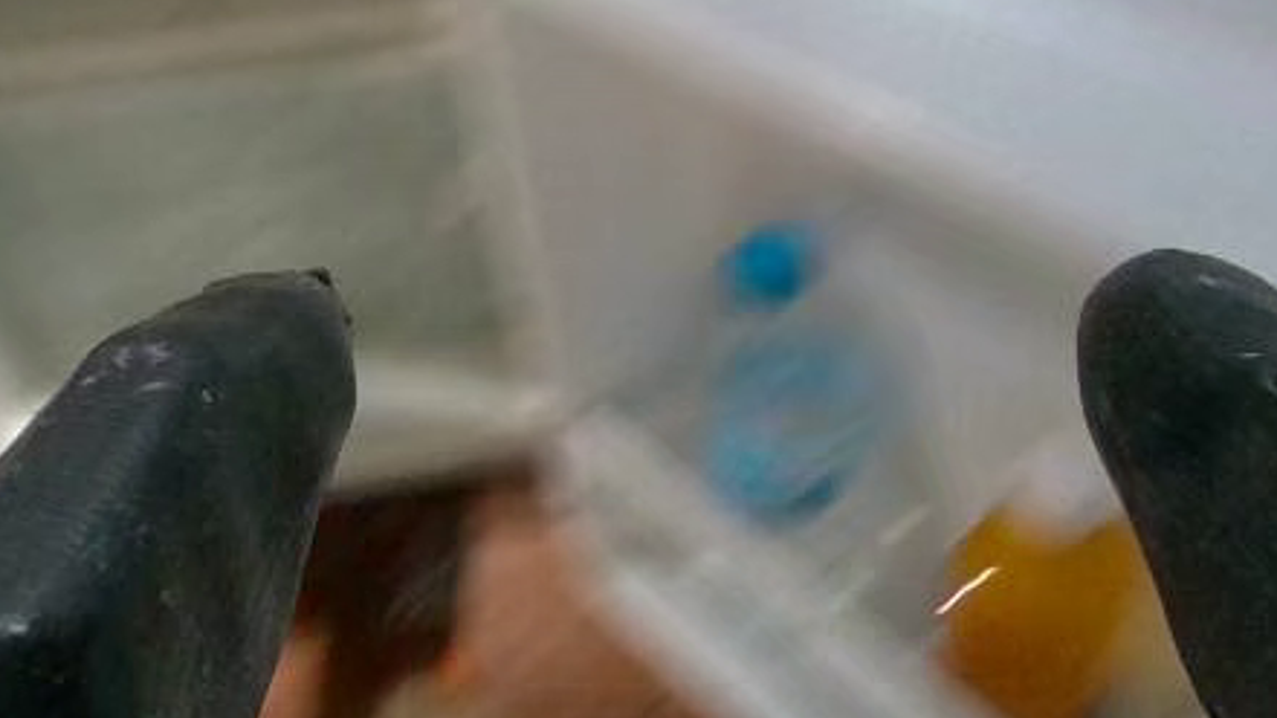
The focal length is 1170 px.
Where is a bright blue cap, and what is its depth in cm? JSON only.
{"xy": [768, 267], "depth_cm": 42.8}
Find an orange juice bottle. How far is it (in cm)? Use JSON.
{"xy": [1043, 583], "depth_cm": 37.3}
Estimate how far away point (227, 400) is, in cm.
7.3
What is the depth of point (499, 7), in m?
0.387
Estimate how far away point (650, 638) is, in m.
0.547
